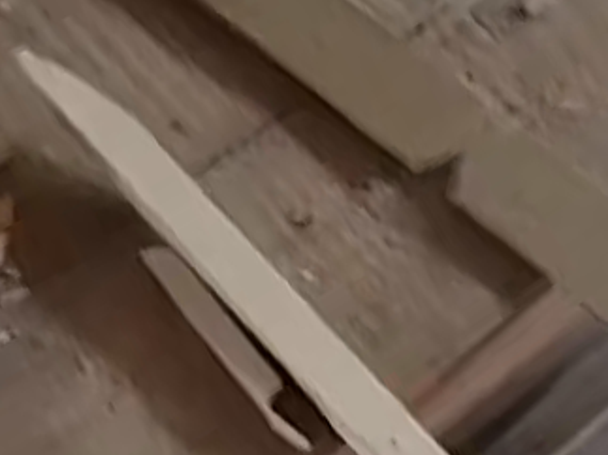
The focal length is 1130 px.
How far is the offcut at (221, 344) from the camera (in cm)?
35.3
